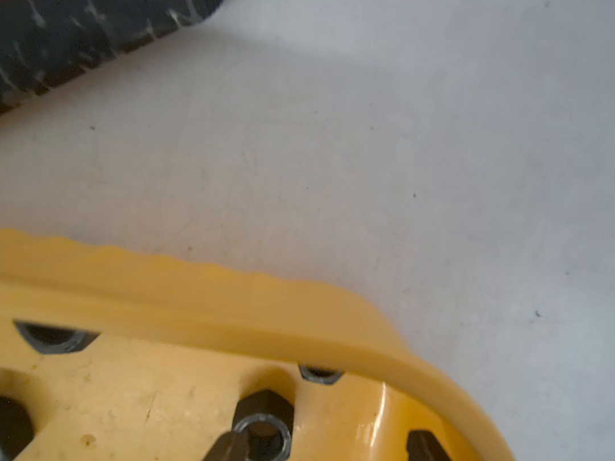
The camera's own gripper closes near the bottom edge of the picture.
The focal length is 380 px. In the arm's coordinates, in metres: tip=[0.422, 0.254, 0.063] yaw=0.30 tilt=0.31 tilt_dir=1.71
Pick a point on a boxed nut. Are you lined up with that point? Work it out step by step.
Boxed nut: pixel (266, 435)
Going straight down, the gripper lands at: (324, 377)
Gap right in the picture ~ -0.021 m
Gap up in the picture ~ -0.020 m
Picture right, in the arm's axes = (cos(yaw), sin(yaw)) = (cos(0.30), sin(0.30)) = (0.955, 0.296)
Picture up, in the arm's axes = (-sin(yaw), cos(yaw)) = (-0.296, 0.955)
Move = gap right * picture right + gap up * picture up = -0.021 * (0.955, 0.296) + (-0.020) * (-0.296, 0.955) = (-0.014, -0.025) m
Target = tip + move = (0.422, 0.254) + (-0.014, -0.025) = (0.408, 0.229) m
Length of the move = sqrt((-0.014)**2 + (-0.025)**2) = 0.029 m
Lined up (within 0.02 m)? 0.029 >= 0.02, so no
